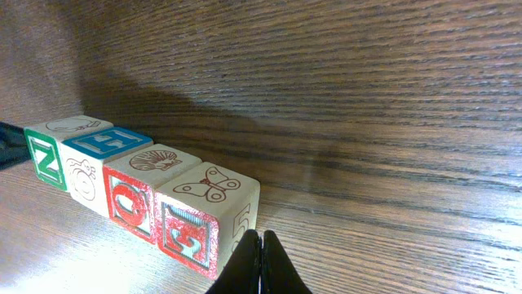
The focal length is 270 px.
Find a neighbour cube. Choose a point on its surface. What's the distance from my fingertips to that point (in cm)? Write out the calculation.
Where the fingertips would meet: pixel (258, 243), depth ≈ 9.5 cm
Neighbour cube: pixel (46, 135), depth ≈ 12.7 cm
Ahead = object depth - fingertip depth = 12.7 - 9.5 = 3.2 cm
Right of the fingertips ≈ -10.2 cm
Down from the fingertips ≈ -4.0 cm
Straight-line distance = √(ahead² + right² + down²) = √(3.2² + (-10.2)² + (-4.0)²) = 11.4 cm
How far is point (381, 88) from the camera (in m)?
0.081
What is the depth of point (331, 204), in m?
0.101
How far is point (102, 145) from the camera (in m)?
0.124
